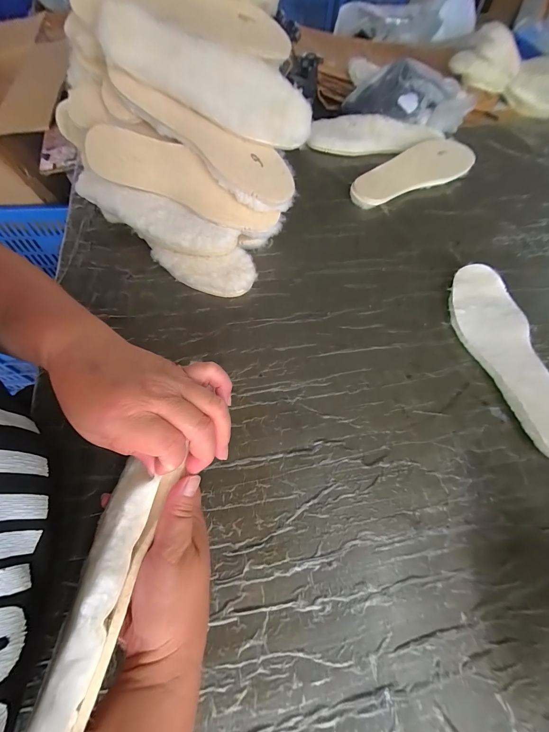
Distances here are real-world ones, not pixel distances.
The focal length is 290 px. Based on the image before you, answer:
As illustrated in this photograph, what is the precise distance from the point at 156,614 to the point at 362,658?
0.192 metres

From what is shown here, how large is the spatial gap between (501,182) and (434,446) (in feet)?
1.875

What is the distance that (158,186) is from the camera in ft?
1.363

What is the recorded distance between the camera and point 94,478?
0.990ft

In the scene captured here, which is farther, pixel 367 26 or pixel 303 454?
pixel 367 26

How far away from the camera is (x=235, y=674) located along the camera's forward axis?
0.792ft

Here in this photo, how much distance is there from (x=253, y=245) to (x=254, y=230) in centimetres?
3.6

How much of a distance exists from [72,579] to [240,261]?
0.399m

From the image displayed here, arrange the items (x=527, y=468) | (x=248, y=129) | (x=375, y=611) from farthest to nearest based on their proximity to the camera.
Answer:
(x=248, y=129)
(x=527, y=468)
(x=375, y=611)

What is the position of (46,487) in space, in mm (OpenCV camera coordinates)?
(-161, 86, 206)

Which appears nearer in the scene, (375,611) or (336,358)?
(375,611)

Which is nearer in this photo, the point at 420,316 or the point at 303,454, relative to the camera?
the point at 303,454

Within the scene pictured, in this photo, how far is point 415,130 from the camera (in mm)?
600

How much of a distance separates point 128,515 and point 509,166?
0.867 m

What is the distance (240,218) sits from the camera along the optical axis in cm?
41.7

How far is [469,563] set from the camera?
287 millimetres

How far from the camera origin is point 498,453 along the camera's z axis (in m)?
0.337

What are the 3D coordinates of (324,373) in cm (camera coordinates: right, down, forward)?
(6.4, 1.0, 37.6)

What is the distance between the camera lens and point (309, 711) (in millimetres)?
235

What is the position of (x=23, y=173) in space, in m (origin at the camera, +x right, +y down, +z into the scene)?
(-0.625, -0.481, 0.731)

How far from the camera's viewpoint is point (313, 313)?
0.417 meters

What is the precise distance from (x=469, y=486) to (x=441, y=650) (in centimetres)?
15.0

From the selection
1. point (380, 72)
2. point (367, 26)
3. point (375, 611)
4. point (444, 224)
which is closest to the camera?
point (375, 611)
